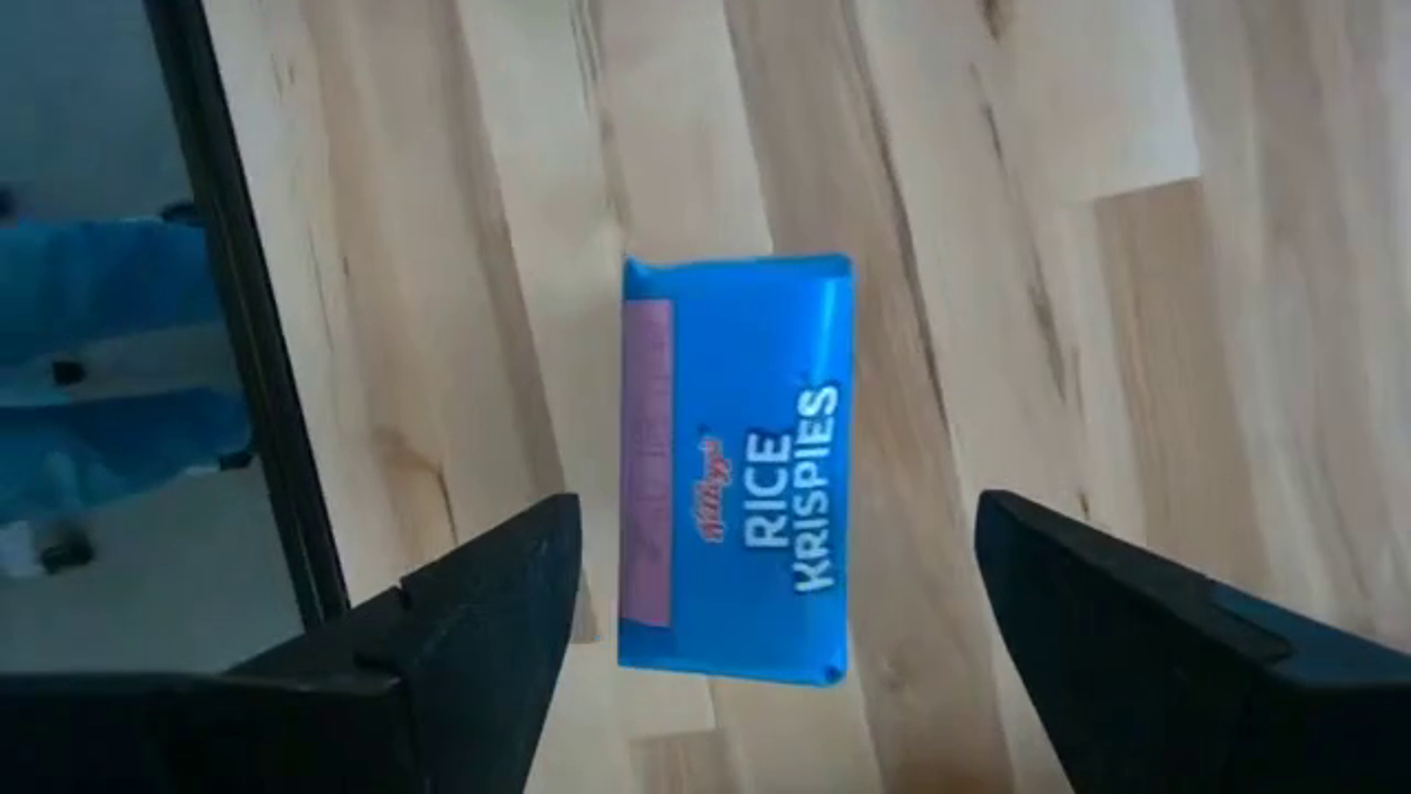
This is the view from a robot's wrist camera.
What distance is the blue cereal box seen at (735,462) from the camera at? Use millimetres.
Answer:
roughly 115 mm
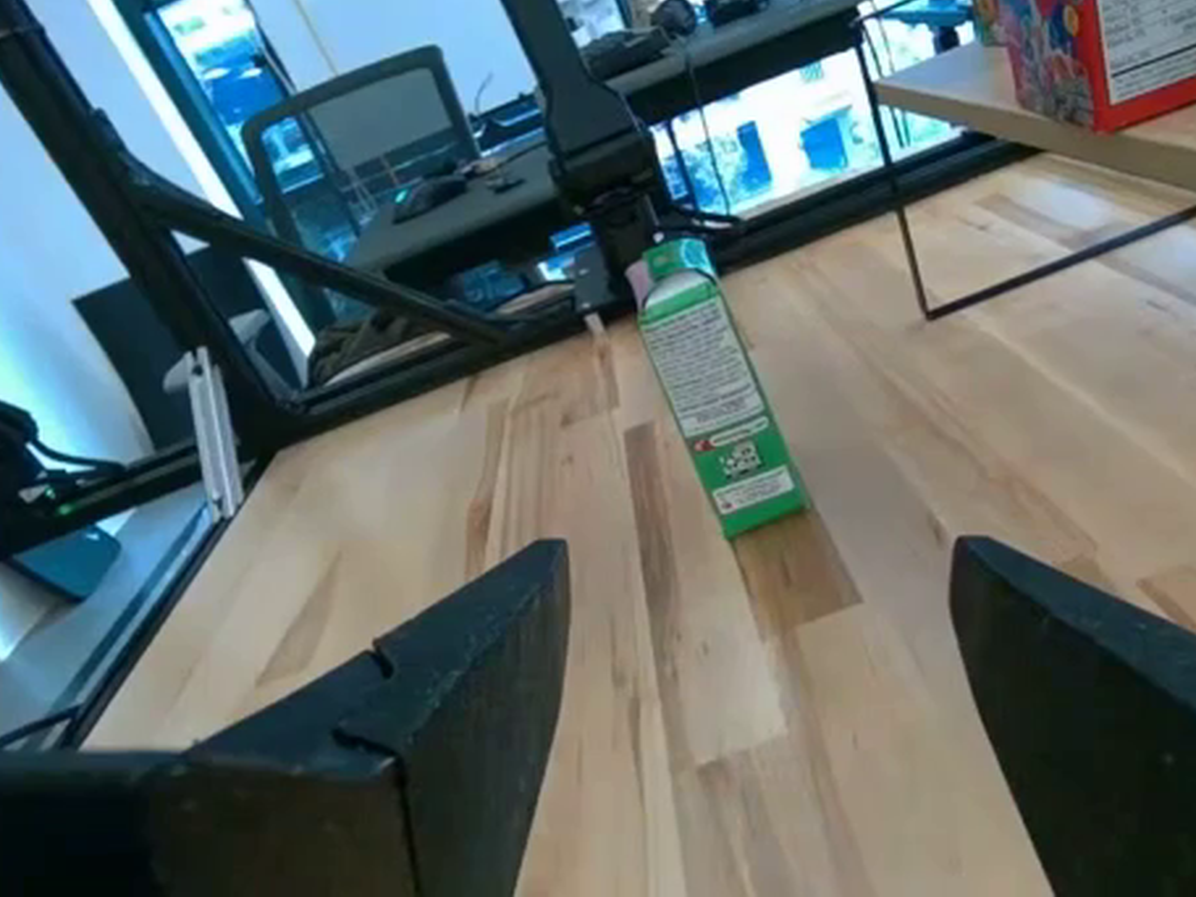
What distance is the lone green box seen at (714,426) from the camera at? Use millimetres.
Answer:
roughly 375 mm
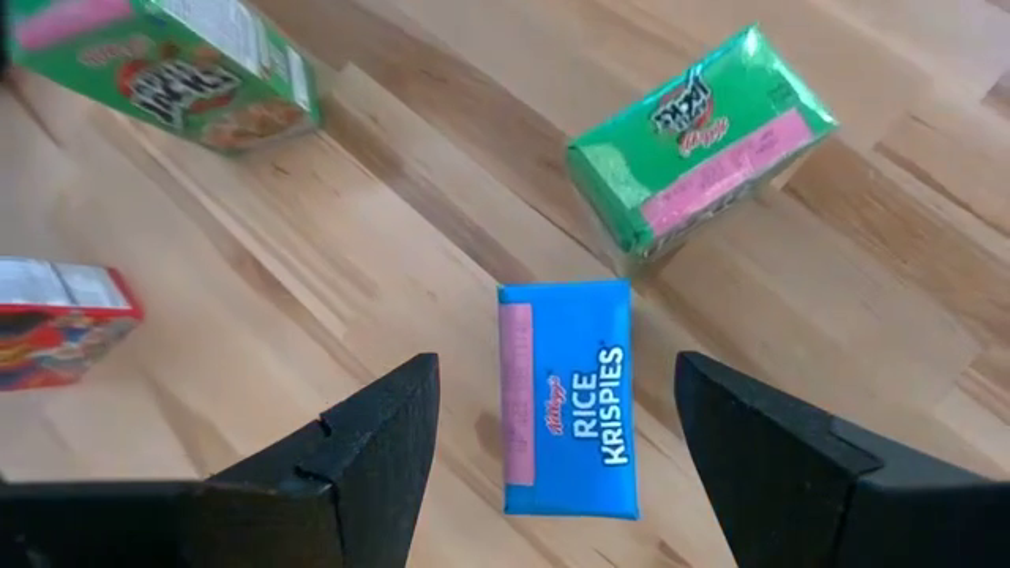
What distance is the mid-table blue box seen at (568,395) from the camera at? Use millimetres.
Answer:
roughly 150 mm
